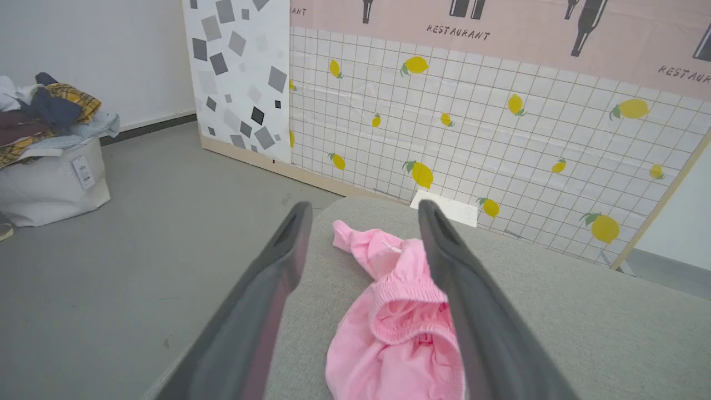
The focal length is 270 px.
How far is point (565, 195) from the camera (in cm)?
82.0
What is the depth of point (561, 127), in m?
0.755
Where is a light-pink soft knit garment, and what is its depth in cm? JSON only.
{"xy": [393, 360], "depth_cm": 22.8}
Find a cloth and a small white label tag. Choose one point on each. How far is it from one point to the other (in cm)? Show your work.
Cloth: pixel (63, 90), depth ≈ 80.1 cm
Small white label tag: pixel (80, 163), depth ≈ 87.1 cm
Gap across the image ≈ 21.8 cm
Depth gap = 87.1 - 80.1 = 7.0 cm
Distance = √(gap across the image² + depth gap²) = √(21.8² + 7.0²) = 22.9 cm
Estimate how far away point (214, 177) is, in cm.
123.1
